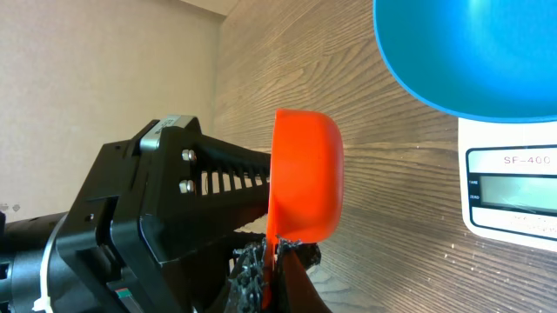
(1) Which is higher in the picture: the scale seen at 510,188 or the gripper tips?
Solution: the scale seen at 510,188
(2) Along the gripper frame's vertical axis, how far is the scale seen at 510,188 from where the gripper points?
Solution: down by 2.2cm
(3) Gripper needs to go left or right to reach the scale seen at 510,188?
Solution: right
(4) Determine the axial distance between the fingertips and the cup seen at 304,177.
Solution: 1.5cm
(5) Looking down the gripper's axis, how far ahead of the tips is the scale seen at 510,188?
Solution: 8.3cm
